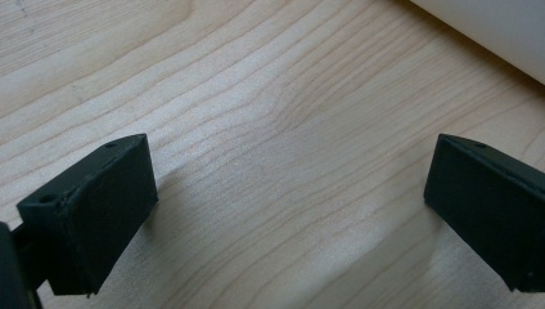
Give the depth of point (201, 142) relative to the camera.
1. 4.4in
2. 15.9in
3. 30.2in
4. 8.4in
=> 1.
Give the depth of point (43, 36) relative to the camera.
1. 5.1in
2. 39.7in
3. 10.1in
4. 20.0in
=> 1.
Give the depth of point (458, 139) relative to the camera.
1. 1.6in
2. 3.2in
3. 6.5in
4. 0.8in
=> 2.
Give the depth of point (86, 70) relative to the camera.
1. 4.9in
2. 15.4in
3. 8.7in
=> 1.
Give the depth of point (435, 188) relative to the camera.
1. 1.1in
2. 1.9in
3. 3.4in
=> 3.
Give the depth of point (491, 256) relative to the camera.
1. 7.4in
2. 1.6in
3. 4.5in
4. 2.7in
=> 4.
